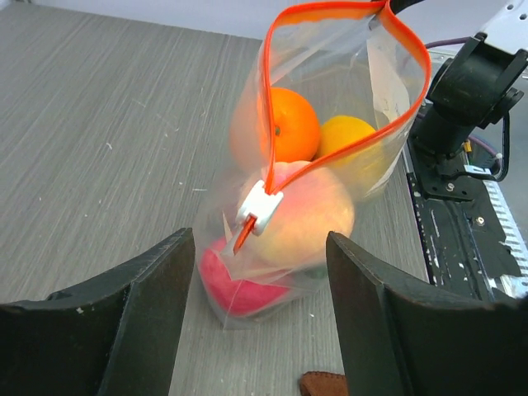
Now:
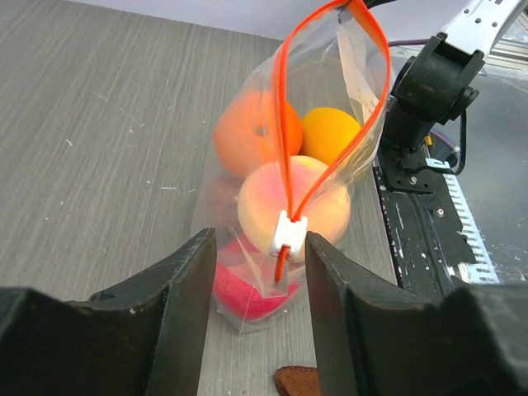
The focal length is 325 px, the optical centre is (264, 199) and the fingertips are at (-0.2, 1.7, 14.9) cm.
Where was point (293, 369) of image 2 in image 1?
[318, 374]
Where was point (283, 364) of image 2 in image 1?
[308, 369]
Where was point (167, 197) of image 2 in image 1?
[198, 198]
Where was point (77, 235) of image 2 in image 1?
[113, 232]
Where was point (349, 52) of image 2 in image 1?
[379, 59]
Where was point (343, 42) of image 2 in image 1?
[373, 49]
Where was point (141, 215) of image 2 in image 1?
[173, 215]
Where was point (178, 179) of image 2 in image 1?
[209, 181]
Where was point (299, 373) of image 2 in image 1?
[324, 379]
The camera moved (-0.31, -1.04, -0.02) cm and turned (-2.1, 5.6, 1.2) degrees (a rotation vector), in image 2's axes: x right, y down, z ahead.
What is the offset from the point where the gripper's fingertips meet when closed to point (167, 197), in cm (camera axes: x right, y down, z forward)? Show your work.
In image 1: (198, 198)
Lens distortion: small
With the camera's turn undone = (198, 198) rotated by (2.1, -5.6, -1.2) degrees = (164, 188)
Shift in y = 188 - 197 = -9 px, too small to triangulate
Depth ~ 37.0 cm
Right of the camera = (x - centre x) * depth / focal length = (167 - 264) * 37.0 / 325 = -11.0 cm
Down from the camera = (y - centre y) * depth / focal length = (197 - 199) * 37.0 / 325 = -0.2 cm
From the fingertips = (right, down, depth) - fingertips = (-11.0, -0.2, 37.0) - (-0.2, 1.7, 14.9) = (-10.8, -1.9, 22.1) cm
Between the fingers? no
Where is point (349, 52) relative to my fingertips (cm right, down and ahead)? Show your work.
In image 1: (379, 59)
Lens distortion: small
With the camera's turn undone = (379, 59) rotated by (2.1, -5.6, -1.2) degrees = (343, 47)
Shift in x = 343 - 349 = -6 px, too small to triangulate
Depth ~ 23.3 cm
Right of the camera ~ 6.2 cm
Down from the camera ~ -10.7 cm
From the fingertips = (right, down, depth) - fingertips = (6.2, -10.7, 23.3) - (-0.2, 1.7, 14.9) = (6.4, -12.4, 8.4) cm
Between the fingers? no
